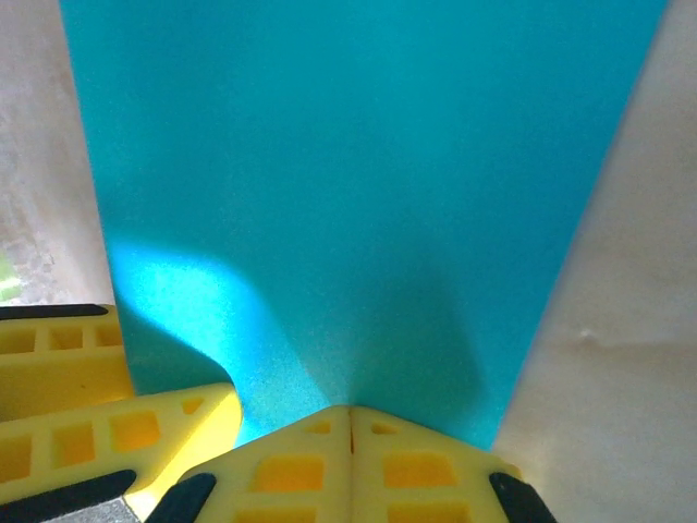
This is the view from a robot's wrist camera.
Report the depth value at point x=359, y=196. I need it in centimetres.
7.0

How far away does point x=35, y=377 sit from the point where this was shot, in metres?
0.108

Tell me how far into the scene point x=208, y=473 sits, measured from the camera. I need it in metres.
0.064

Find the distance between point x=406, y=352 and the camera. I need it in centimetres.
7.5

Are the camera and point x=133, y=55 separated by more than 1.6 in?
yes

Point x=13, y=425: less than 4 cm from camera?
no

